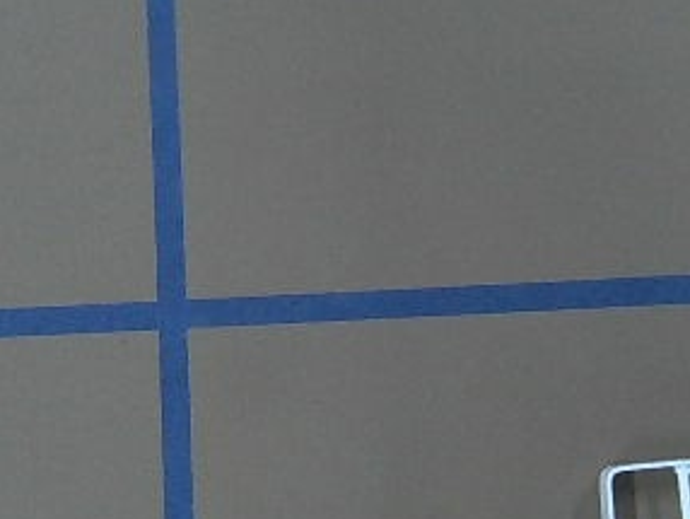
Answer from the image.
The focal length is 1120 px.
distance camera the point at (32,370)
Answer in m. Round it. Depth: 0.40 m.
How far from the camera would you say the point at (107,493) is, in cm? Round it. That's 39 cm.
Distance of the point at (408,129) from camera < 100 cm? Yes.
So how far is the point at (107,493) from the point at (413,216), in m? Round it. Around 0.14 m, point to point.
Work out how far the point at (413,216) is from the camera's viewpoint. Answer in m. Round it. 0.40 m or so.
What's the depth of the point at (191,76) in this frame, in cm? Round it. The point at (191,76) sits about 41 cm away.
